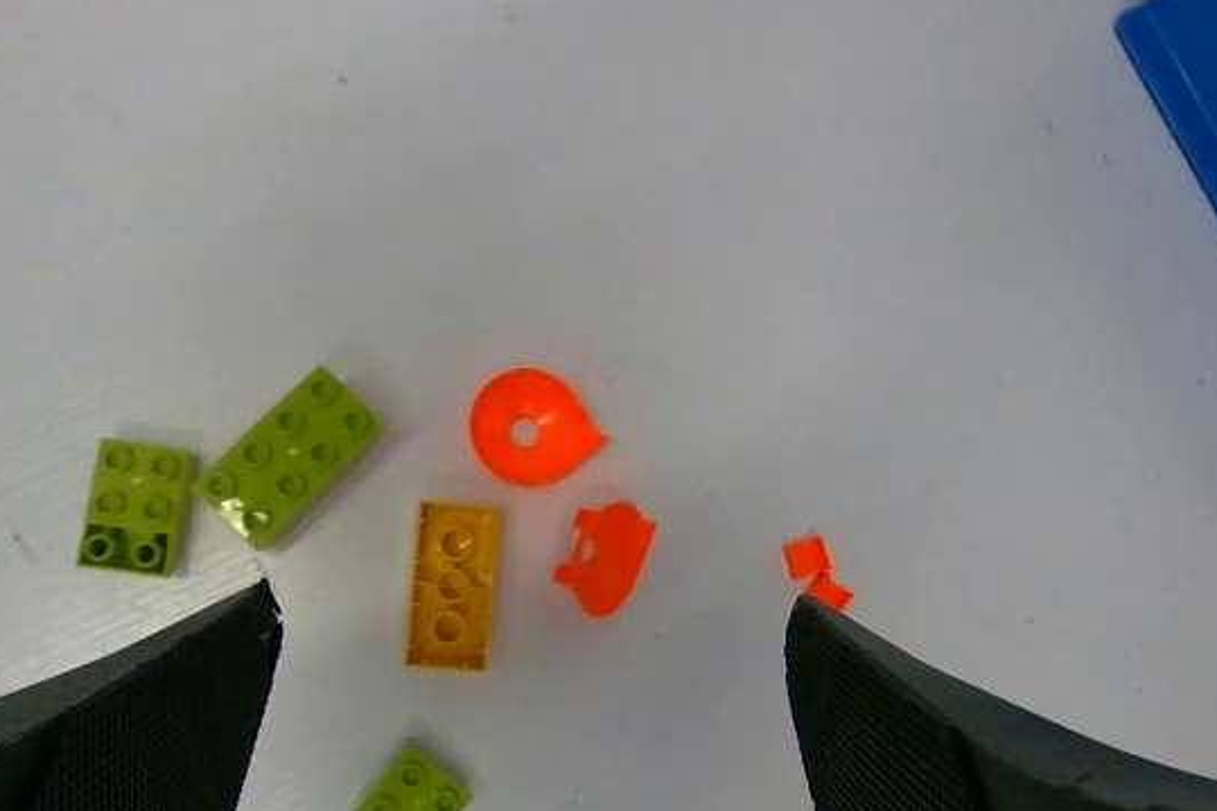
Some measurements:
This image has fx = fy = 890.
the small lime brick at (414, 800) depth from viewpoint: 0.33 m
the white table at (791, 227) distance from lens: 0.41 m
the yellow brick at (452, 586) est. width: 0.03 m
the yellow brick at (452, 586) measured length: 0.06 m
